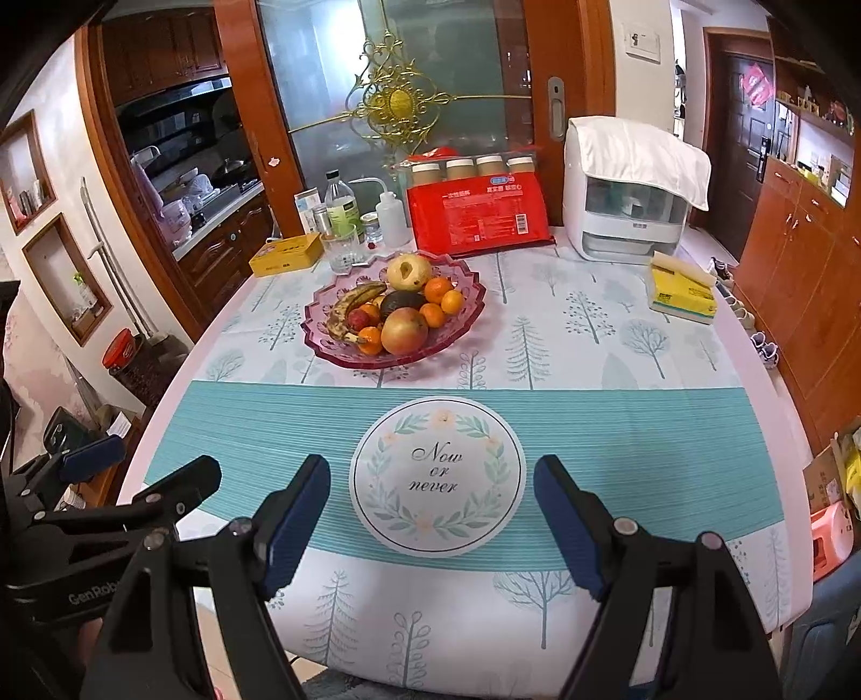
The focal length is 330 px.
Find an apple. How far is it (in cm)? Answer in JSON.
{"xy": [408, 273], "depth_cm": 51.2}
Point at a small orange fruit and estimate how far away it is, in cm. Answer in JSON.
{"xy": [431, 312], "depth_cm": 48.3}
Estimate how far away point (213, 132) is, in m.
1.49
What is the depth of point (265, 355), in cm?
53.8
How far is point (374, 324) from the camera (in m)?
0.50
